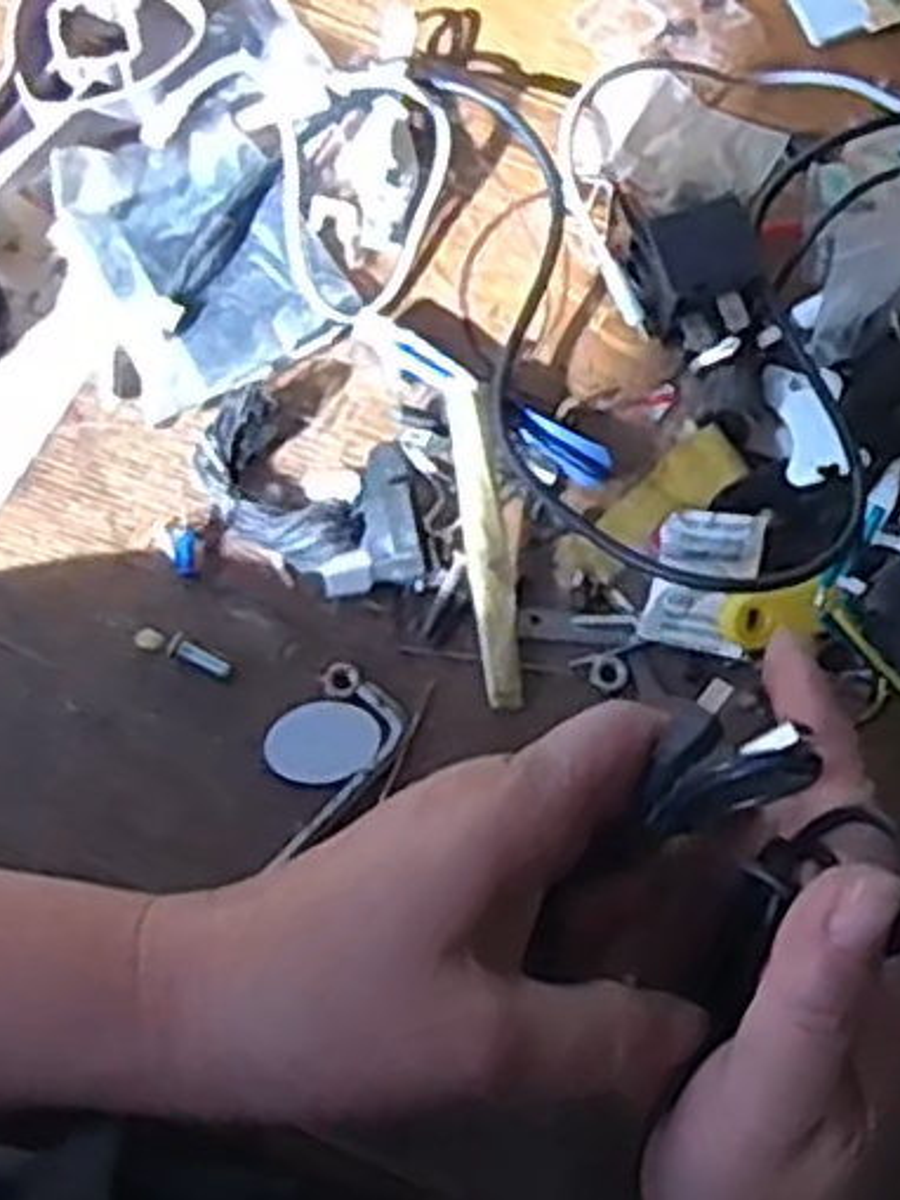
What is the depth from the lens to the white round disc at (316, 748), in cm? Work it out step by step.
Edges: (261, 742), (385, 741)
Physical size across the line of sight ≈ 3.3 cm
Size in pixels = √((385 − 261)² + (742 − 741)²) = 124 px
Focal length ≈ 1400 px
Distance from the camera = focal length × physical size / size in pixels = 1400 × 3.3 / 124 = 37.3 cm
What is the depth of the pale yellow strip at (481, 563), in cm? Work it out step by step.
Edges: (468, 379), (510, 710)
Physical size across the line of sight ≈ 9.2 cm
Size in pixels = √((510 − 468)² + (710 − 379)²) = 334 px
Distance from the camera = focal length × physical size / size in pixels = 1400 × 9.2 / 334 = 38.6 cm
